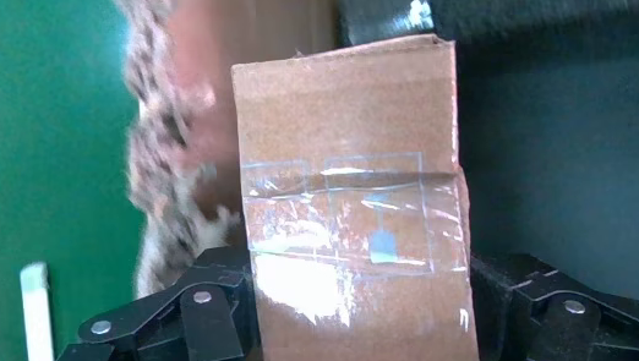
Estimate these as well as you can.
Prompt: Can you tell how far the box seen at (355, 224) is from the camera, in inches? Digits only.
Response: 5.2

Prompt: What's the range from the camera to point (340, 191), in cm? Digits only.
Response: 13.4

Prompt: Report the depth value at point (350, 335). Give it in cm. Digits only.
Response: 13.2

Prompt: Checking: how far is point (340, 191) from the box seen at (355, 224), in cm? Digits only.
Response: 0.9

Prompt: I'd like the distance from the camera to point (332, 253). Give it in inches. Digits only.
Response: 5.3

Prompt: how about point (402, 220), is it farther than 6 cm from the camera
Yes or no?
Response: Yes.

